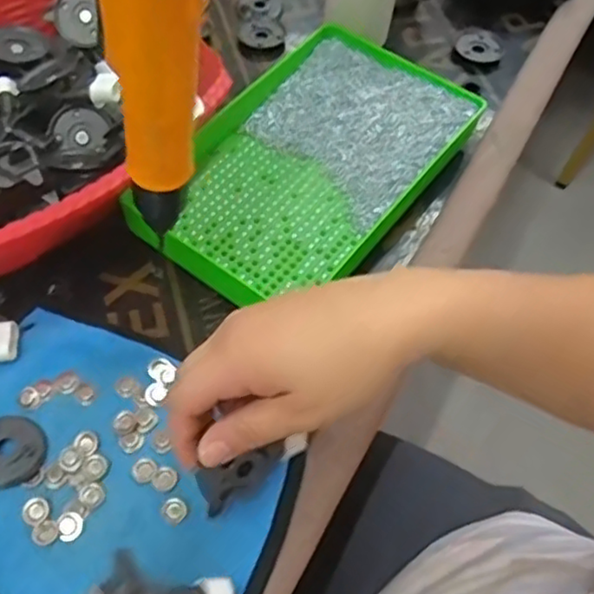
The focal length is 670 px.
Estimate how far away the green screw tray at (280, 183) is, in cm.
47.7
